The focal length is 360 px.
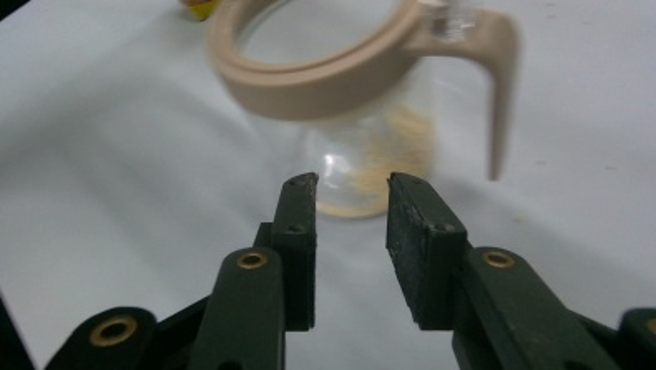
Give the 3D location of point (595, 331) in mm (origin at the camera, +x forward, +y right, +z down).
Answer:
(61, 45, 25)

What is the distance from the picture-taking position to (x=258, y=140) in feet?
0.74

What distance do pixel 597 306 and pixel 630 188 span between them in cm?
5.5

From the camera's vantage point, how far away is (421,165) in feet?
0.61

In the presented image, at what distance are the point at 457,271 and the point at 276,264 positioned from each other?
0.04 metres

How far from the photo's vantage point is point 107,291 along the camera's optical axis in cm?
19.8

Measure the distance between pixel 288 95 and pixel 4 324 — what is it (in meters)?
0.25

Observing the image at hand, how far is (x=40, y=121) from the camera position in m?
0.31

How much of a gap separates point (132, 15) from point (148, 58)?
89mm

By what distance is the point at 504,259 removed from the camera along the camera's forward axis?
0.07 meters

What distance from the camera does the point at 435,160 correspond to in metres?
0.18

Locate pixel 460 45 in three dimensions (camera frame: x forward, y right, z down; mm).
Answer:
(98, 36, -38)

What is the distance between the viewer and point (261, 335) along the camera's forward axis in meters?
0.05

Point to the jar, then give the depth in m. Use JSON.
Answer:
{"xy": [364, 145], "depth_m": 0.201}

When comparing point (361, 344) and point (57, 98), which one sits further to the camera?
point (57, 98)

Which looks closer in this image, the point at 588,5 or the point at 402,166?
the point at 402,166

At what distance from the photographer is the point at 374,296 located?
0.516 ft

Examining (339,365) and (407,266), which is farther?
(339,365)
